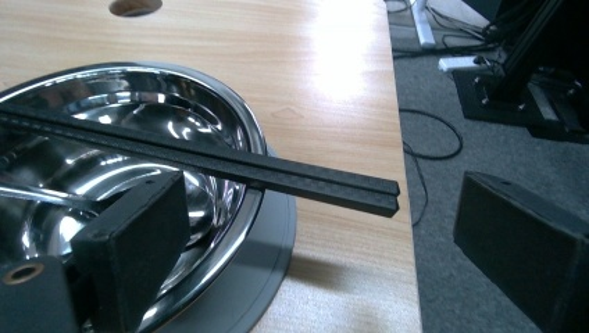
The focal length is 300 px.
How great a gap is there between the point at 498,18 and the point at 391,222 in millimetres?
1654

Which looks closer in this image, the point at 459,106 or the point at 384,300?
the point at 384,300

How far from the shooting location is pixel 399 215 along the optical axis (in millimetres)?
164

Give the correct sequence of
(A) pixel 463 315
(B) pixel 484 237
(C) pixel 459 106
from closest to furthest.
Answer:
(B) pixel 484 237 < (A) pixel 463 315 < (C) pixel 459 106

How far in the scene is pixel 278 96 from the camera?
22.0 centimetres

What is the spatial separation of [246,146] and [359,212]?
0.244 ft

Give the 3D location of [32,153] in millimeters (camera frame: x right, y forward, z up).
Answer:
(-125, 143, 6)

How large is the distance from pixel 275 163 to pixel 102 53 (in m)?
0.22

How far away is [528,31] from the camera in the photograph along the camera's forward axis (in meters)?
1.02

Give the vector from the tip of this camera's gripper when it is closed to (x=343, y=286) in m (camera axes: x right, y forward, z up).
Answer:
(0.014, 0.027, -0.049)

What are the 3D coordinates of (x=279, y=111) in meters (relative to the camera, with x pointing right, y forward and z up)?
(-0.010, 0.210, 0.038)

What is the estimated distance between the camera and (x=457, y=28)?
5.076 ft

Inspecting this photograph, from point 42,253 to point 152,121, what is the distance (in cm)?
7.8

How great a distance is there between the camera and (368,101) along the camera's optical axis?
0.22 metres

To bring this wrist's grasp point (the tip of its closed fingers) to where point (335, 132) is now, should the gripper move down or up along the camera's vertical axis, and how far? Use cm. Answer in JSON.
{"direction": "up", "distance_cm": 2.9}

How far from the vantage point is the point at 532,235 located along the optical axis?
67 mm

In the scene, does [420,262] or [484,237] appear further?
[420,262]

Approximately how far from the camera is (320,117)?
0.685 ft

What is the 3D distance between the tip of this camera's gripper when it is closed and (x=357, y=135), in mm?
98

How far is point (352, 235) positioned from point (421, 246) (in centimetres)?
77.9

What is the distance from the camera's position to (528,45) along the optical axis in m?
1.02

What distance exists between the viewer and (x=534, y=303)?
0.223 feet

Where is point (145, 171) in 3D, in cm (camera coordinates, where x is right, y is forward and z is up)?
(-8.1, 16.4, -0.3)

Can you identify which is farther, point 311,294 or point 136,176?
point 136,176

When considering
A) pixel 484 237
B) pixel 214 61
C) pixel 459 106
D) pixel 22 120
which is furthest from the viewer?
pixel 459 106

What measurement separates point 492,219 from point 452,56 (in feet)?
5.20

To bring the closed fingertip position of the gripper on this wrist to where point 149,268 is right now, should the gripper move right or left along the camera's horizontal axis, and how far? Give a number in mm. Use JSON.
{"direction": "left", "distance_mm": 42}
